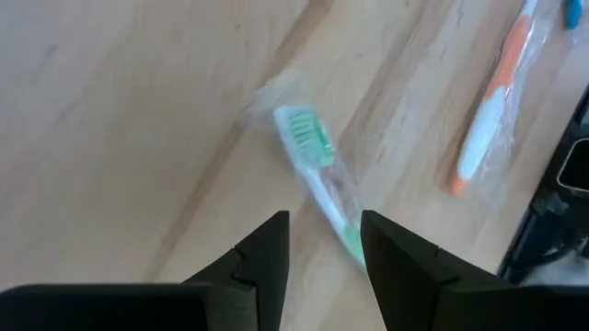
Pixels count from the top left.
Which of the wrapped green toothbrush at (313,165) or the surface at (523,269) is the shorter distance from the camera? the wrapped green toothbrush at (313,165)
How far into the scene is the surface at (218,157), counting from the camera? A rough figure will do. 12 cm
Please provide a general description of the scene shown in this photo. The photo looks down on a light wooden surface with two toothbrushes in clear plastic wrapping, one green and white and the other orange and white. Black gripper fingers extend into view from the bottom edge. A shiny black object is partly visible at the right edge.
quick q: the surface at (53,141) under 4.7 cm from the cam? no
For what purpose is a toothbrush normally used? Cleaning teeth
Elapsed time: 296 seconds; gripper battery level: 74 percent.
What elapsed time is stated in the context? 296 seconds
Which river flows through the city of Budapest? The Danube
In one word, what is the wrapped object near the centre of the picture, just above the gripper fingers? Toothbrush
